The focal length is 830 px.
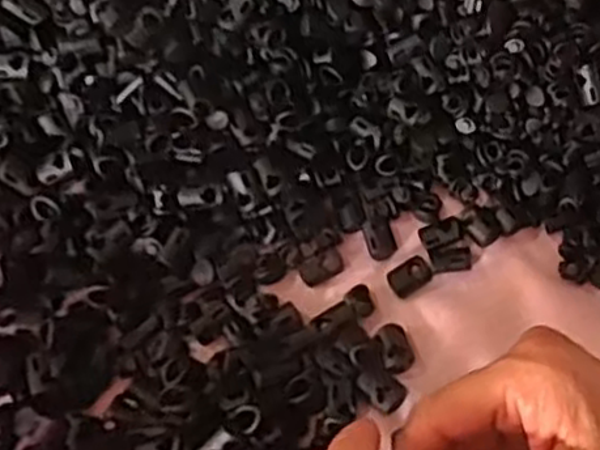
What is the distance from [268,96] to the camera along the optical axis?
0.416 meters

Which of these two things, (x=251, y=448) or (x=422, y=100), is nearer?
(x=251, y=448)

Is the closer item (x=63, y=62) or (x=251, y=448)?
(x=251, y=448)

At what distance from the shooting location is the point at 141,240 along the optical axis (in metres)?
0.428

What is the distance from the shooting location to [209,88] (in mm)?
421

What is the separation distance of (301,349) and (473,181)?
0.363 ft

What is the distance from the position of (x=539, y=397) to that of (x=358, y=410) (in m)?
0.106

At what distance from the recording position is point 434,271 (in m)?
0.393

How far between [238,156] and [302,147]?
3.0 centimetres

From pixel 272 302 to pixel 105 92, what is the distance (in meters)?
0.130

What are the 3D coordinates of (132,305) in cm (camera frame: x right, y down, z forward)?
(-6.9, 3.4, 42.3)

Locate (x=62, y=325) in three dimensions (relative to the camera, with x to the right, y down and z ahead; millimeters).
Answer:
(-95, 40, 415)

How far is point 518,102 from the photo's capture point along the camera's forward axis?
1.285 ft

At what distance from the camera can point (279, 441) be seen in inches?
14.54

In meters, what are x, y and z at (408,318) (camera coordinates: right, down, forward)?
(0.051, 0.043, 0.394)

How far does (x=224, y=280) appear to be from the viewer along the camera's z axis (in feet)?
1.391

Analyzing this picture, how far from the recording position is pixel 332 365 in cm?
38.8

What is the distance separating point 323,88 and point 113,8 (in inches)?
4.06

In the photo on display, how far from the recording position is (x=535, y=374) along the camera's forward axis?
288 millimetres

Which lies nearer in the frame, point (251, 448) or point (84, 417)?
point (251, 448)

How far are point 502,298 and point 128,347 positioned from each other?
168mm
